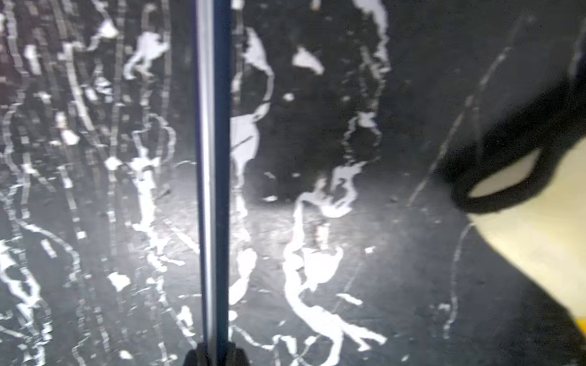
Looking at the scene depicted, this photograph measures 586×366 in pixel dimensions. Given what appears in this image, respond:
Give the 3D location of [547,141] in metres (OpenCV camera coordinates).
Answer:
(0.071, -0.011, 0.112)

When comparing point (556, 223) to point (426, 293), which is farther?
point (426, 293)

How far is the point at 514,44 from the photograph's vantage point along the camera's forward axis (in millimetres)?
113

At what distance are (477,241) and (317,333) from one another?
0.07 meters

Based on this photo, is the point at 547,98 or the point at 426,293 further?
the point at 426,293

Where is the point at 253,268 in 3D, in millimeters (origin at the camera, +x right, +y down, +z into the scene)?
(-19, 37, 144)

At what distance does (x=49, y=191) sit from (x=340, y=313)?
0.15 metres

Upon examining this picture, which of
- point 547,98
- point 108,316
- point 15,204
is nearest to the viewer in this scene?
point 547,98

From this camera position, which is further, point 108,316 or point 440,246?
point 108,316

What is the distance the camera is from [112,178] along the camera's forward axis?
13.2 centimetres

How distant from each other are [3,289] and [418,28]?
0.24m

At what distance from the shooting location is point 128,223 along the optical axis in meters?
0.14

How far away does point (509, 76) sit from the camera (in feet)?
0.38

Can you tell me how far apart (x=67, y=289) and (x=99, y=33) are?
0.430 ft

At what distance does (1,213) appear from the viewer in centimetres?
14.0

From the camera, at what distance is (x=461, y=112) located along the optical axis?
0.393 ft

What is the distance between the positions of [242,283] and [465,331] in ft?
0.30

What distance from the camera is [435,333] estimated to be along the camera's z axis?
15.0 cm

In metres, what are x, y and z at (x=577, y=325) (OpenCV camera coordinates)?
(0.101, 0.049, 0.145)

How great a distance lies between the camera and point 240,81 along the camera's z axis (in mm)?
117

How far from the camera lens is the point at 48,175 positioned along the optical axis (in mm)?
132

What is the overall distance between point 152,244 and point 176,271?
1.7cm

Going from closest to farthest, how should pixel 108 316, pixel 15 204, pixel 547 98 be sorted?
pixel 547 98
pixel 15 204
pixel 108 316
